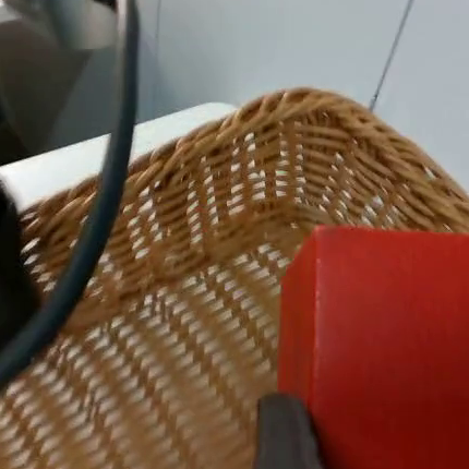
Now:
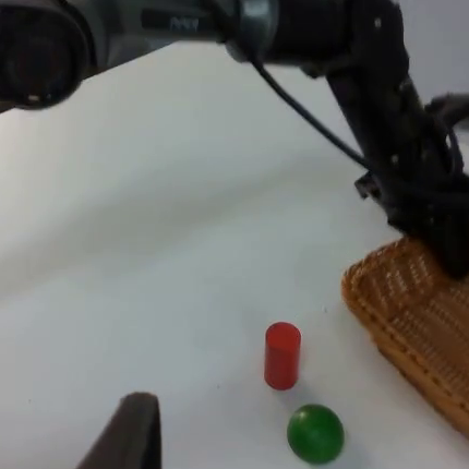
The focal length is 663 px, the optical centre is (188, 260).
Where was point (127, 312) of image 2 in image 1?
out of view
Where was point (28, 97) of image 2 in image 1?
moved
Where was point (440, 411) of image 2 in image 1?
out of view
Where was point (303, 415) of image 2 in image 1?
out of view
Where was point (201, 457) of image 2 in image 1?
out of view
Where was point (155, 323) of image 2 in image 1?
out of view
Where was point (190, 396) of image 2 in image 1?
out of view
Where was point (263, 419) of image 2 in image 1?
out of view
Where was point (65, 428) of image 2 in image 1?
out of view
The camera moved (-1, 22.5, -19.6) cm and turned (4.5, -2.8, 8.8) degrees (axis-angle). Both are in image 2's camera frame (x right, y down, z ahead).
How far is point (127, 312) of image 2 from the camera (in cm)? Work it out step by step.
In image 1: out of view, so can't triangulate
Depth: about 64.3 cm
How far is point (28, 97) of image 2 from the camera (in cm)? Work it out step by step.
In image 1: it moved, so can't triangulate
Depth: about 39.0 cm
